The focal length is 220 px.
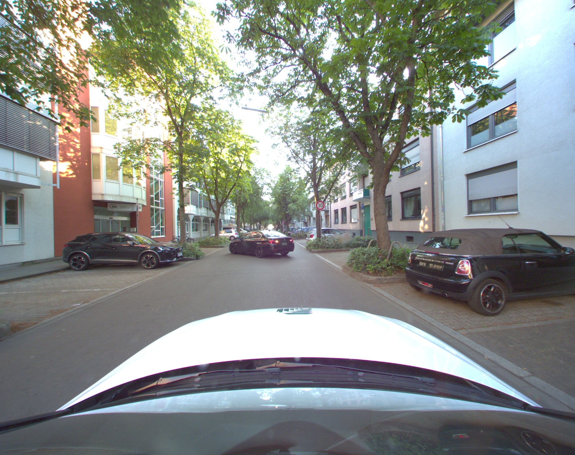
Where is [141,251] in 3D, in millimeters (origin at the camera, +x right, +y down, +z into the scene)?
(-6277, 1047, 8979)

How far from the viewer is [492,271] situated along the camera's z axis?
3.64 metres

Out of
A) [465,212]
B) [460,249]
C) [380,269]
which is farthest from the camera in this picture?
[465,212]

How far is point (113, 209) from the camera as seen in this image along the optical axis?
572 inches

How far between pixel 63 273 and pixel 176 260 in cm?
383

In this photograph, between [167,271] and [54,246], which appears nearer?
[167,271]

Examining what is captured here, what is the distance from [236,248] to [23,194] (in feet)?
30.8

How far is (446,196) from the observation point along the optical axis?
36.7ft

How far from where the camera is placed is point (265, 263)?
9271mm

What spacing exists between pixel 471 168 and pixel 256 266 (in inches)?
414

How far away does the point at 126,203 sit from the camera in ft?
48.7

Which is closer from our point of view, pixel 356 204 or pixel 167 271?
pixel 167 271

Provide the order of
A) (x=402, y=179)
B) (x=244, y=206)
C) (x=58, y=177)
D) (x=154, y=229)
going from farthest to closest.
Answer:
(x=244, y=206) > (x=154, y=229) > (x=402, y=179) > (x=58, y=177)

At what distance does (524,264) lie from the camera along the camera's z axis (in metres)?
3.78

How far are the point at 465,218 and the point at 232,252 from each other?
12511 mm

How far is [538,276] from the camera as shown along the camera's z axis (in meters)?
3.93

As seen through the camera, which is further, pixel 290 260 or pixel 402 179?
pixel 402 179

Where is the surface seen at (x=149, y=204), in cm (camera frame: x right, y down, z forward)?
(-1284, -198, 1950)

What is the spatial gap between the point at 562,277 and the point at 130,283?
33.7ft

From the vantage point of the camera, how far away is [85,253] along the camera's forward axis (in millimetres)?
8787

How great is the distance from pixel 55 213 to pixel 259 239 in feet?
33.9

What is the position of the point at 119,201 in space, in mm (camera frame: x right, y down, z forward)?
(-11265, -1582, 14072)

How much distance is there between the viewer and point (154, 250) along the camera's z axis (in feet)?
29.2
